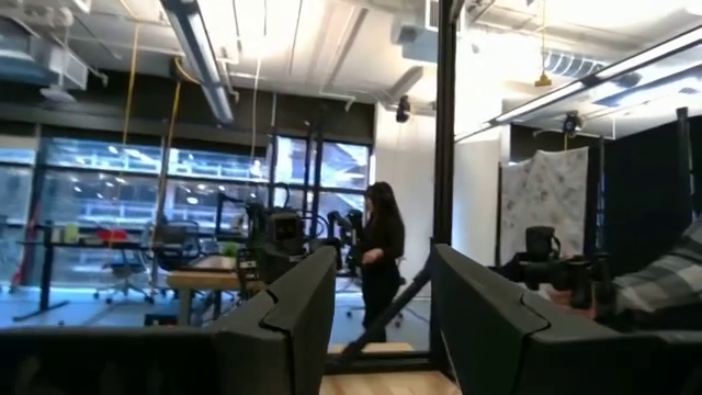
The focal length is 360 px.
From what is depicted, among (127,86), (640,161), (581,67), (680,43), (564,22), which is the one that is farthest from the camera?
(127,86)

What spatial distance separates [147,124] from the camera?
4464 mm

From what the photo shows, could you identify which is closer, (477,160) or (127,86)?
(477,160)

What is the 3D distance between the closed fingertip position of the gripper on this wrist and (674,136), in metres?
2.356

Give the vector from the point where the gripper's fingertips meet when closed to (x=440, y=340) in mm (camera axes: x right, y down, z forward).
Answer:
(189, 300, 700)

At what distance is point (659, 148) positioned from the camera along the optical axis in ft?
6.090

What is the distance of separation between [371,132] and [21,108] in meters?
4.295

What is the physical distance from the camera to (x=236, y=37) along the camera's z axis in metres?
3.656

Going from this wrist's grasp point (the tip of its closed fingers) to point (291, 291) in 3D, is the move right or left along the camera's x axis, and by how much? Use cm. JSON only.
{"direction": "left", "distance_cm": 2.3}

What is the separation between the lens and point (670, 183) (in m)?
1.789

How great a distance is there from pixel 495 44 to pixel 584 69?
0.930 m

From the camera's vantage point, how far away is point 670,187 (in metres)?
1.788

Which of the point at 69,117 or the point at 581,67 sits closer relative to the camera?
the point at 581,67

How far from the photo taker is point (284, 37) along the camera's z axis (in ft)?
11.992

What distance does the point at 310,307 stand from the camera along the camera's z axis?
0.071m

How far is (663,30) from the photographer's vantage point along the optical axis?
3.116 meters

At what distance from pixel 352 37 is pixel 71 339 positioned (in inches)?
155.06

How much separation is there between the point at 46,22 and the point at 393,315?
424.4 centimetres

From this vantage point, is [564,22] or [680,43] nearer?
[680,43]

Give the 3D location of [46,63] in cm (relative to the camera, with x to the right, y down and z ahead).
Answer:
(-324.2, -145.8, 371.6)

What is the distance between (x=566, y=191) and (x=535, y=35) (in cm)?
156.7

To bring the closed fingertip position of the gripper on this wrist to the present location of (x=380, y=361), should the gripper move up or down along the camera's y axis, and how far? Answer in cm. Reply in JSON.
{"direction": "down", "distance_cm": 34.2}

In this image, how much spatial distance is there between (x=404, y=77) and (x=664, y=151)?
296.1 centimetres

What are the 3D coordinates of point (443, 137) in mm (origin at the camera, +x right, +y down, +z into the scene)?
(200, -140, 787)

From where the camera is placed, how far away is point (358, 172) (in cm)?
495.7

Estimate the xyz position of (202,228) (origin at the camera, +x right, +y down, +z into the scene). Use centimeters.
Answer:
(-189.6, 34.8, 445.0)

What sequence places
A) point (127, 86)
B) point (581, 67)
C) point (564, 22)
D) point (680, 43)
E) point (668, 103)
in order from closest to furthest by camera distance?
point (680, 43), point (564, 22), point (581, 67), point (668, 103), point (127, 86)
